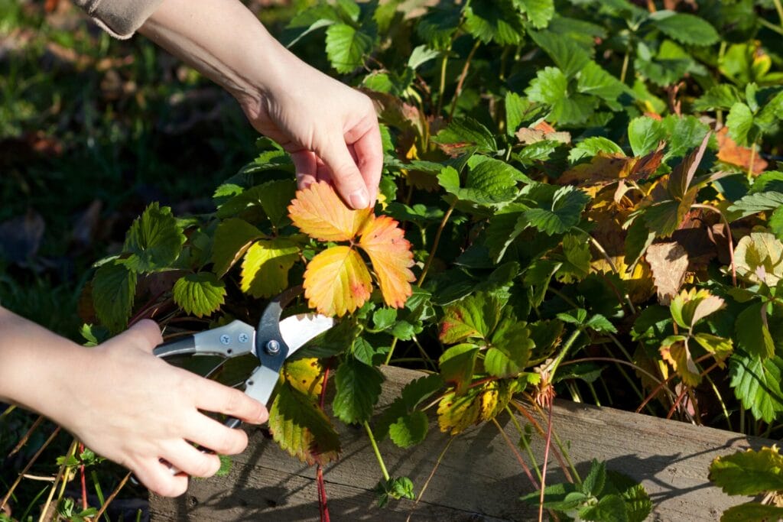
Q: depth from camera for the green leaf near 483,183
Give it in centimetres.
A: 96.6
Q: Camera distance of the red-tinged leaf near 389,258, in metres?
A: 0.916
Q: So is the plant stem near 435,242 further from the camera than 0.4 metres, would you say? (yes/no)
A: yes
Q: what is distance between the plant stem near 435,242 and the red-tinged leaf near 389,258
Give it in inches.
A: 2.9
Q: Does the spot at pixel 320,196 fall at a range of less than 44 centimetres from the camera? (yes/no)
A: no
